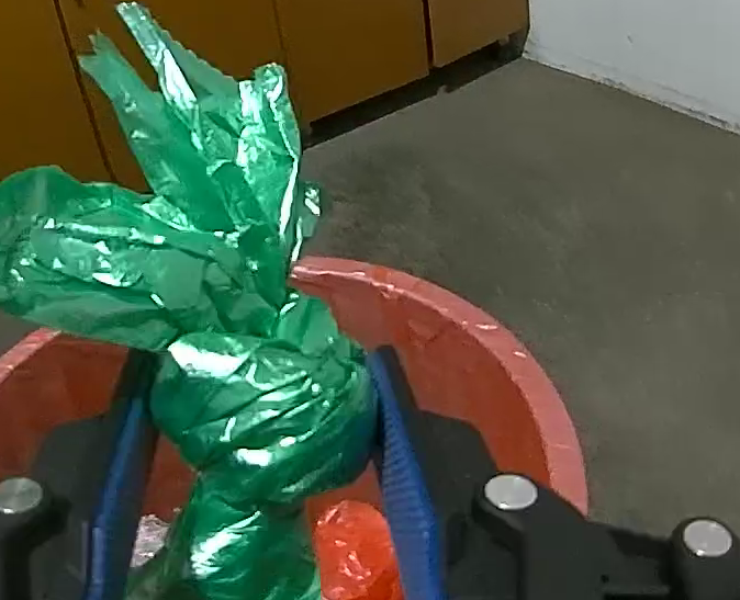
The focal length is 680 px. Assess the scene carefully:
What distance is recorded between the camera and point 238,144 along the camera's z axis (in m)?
0.12

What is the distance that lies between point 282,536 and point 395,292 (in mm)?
223

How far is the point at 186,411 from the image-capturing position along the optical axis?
102 mm

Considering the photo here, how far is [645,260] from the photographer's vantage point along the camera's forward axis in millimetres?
1058

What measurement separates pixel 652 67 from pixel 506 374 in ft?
4.67

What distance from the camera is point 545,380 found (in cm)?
26.7

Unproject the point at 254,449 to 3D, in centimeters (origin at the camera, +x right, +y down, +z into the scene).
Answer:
(-1.7, 2.3, 10.0)

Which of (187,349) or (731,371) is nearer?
(187,349)

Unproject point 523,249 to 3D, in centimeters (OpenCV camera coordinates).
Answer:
(26.1, -8.0, 112.4)

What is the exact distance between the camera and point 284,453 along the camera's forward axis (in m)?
0.10

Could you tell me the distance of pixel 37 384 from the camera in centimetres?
31.0

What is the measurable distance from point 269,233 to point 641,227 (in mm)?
1130

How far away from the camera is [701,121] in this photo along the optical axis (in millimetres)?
1385

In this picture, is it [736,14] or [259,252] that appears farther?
[736,14]

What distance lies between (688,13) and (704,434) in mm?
957

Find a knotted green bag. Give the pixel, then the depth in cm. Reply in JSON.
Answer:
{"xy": [223, 320], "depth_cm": 10.9}

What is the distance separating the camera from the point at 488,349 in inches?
11.29

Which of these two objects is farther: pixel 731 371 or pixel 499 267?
pixel 499 267
